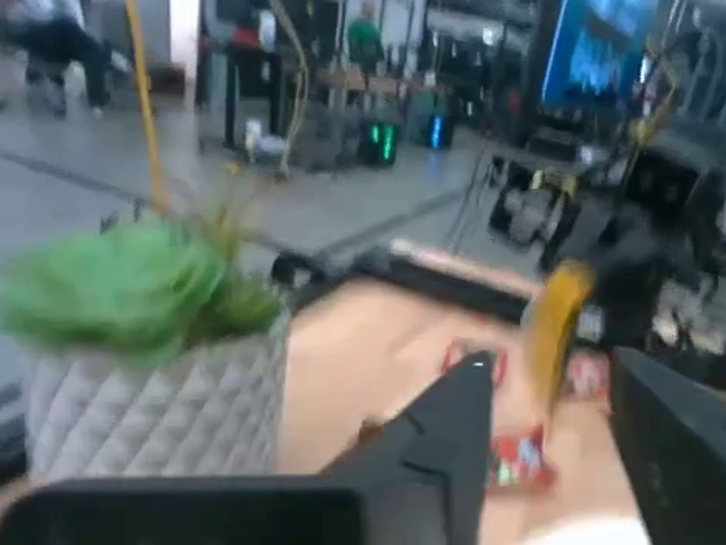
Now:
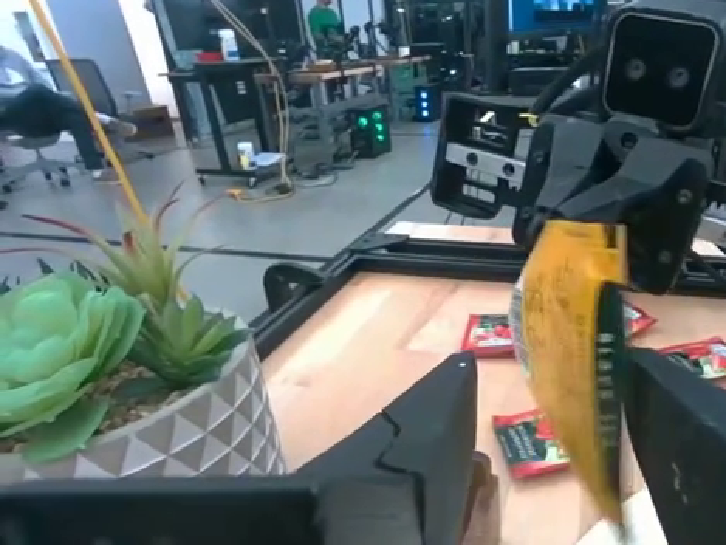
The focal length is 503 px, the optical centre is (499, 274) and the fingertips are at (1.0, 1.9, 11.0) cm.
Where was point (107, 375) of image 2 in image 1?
[186, 311]
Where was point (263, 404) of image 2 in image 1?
[285, 368]
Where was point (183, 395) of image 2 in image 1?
[237, 340]
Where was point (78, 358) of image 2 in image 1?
[171, 292]
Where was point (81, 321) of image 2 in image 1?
[176, 264]
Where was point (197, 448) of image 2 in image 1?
[236, 387]
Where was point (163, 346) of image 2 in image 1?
[227, 298]
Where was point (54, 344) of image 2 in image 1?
[155, 278]
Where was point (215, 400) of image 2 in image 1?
[261, 353]
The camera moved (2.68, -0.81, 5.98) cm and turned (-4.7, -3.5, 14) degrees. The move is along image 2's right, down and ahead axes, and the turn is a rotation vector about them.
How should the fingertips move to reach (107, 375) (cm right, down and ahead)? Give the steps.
Same point in image 1: (186, 311)
Lens distortion: small
With the camera's turn undone = (186, 311) rotated by (4.7, 3.5, -14) degrees = (242, 337)
Parallax in x = 242 − 107 = 135 px
Pixels from centre = 242 − 499 = -257 px
Depth = (focal length × move right − pixels from centre × move ahead) ÷ parallax = (503 × 2.68 − (-257) × 5.98) ÷ 135 = (1348.04 − (-1536.86)) ÷ 135 = 2884.9 ÷ 135 = 21.4 cm
Right of the camera ≈ -16.9 cm
Down from the camera ≈ 4.4 cm
Offset = (right, down, depth) − fingertips = (-16.9, 4.4, 21.4) − (1.0, 1.9, 11.0) = (-17.9, 2.5, 10.4) cm
Would closing now pinch that exact spot? no
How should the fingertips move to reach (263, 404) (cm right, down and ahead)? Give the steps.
Same point in image 1: (285, 368)
Lens distortion: small
With the camera's turn undone = (285, 368) rotated by (4.7, 3.5, -14) degrees = (346, 368)
Parallax in x = 346 − 263 = 83 px
Pixels from centre = 346 − 499 = -153 px
Depth = (focal length × move right − pixels from centre × move ahead) ÷ parallax = (503 × 2.68 − (-153) × 5.98) ÷ 83 = (1348.04 − (-914.94)) ÷ 83 = 2262.98 ÷ 83 = 27.3 cm
Right of the camera = (x − centre x) × depth ÷ focal length = (263 − 499) × 27.3 ÷ 503 = -12.8 cm
Down from the camera = (y − centre y) × depth ÷ focal length = (404 − 274) × 27.3 ÷ 503 = 7.1 cm
Offset = (right, down, depth) − fingertips = (-12.8, 7.1, 27.3) − (1.0, 1.9, 11.0) = (-13.8, 5.2, 16.3) cm
Would closing now pinch that exact spot? no
